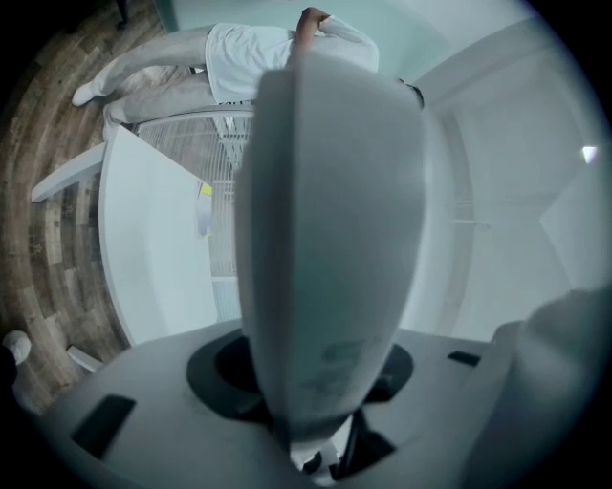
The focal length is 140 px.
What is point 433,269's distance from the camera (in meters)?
0.406
